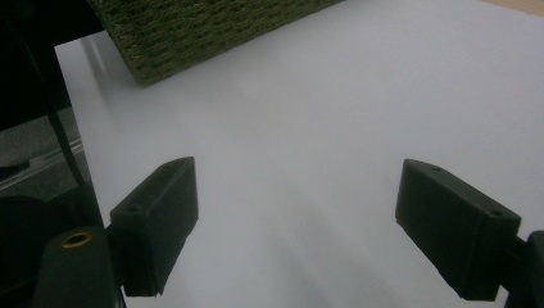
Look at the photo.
Question: Please give distance of the spot at pixel (42, 177) from the spot at pixel (475, 244). (in millimeters) Tell me briefly.
Answer: 1528 mm or so.

Question: Range to the spot at pixel (382, 100) (millimeters)? Tell me briefly.
Answer: Roughly 265 mm.

Question: need distance the spot at pixel (386, 293) to the spot at pixel (131, 69)
(in millimeters) Tell me briefly.
Answer: Roughly 328 mm in a straight line.

